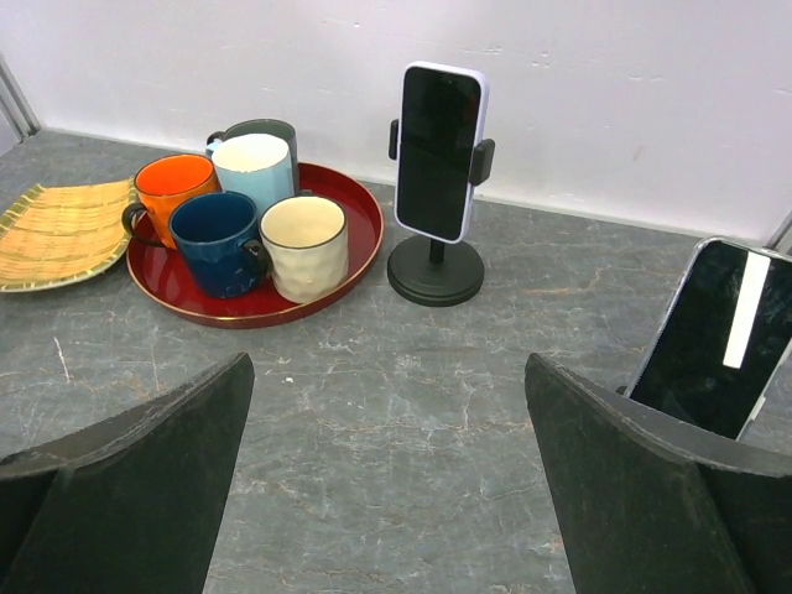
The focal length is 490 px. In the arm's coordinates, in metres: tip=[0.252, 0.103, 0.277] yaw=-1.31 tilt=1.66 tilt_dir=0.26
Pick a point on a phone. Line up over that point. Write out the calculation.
Phone: at (443, 98)
Spot straight below the gripper: below the picture
Gap right in the picture ≈ 0.043 m
Gap up in the picture ≈ 0.294 m
Picture right, in the arm's axes = (cos(yaw), sin(yaw)) = (cos(-1.31), sin(-1.31)) = (0.258, -0.966)
Picture up, in the arm's axes = (-sin(yaw), cos(yaw)) = (0.966, 0.258)
Move = gap right × picture right + gap up × picture up = 0.043 × (0.258, -0.966) + 0.294 × (0.966, 0.258) = (0.295, 0.034) m
Goal = tip + move = (0.252, 0.103) + (0.295, 0.034) = (0.547, 0.137) m
Length of the move = √(0.295² + 0.034²) = 0.297 m
Lined up already (within 0.02 m)? 0.297 ≥ 0.02, so no
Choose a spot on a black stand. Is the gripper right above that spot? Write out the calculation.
Black stand: at (433, 272)
Spot straight below the gripper: below the picture
Gap right in the picture ≈ 0.049 m
Gap up in the picture ≈ 0.317 m
Picture right, in the arm's axes = (cos(yaw), sin(yaw)) = (cos(-1.31), sin(-1.31)) = (0.258, -0.966)
Picture up, in the arm's axes = (-sin(yaw), cos(yaw)) = (0.966, 0.258)
Move = gap right × picture right + gap up × picture up = 0.049 × (0.258, -0.966) + 0.317 × (0.966, 0.258) = (0.319, 0.034) m
Goal = tip + move = (0.252, 0.103) + (0.319, 0.034) = (0.571, 0.137) m
Length of the move = √(0.319² + 0.034²) = 0.321 m
Lined up (within 0.02 m)? 0.321 ≥ 0.02, so no
